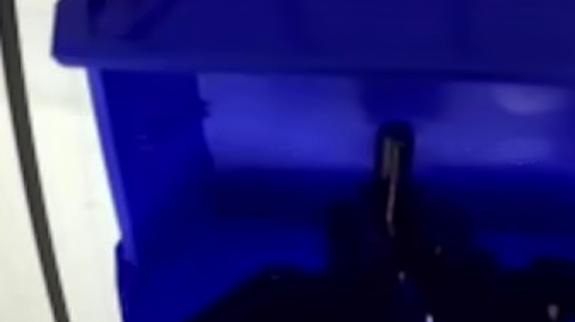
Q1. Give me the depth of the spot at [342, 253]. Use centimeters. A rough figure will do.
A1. Depth: 15 centimetres.

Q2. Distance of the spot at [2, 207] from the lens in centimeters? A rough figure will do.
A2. It's roughly 26 centimetres from the lens.

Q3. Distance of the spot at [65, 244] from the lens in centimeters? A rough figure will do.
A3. Depth: 26 centimetres.

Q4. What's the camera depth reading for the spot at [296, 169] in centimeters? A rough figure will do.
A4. Roughly 22 centimetres from the viewpoint.

